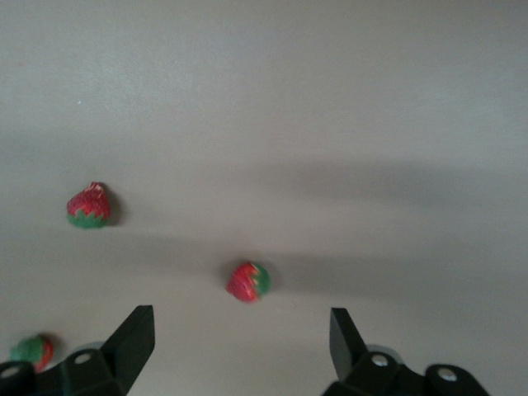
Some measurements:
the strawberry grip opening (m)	0.033
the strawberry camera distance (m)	0.262
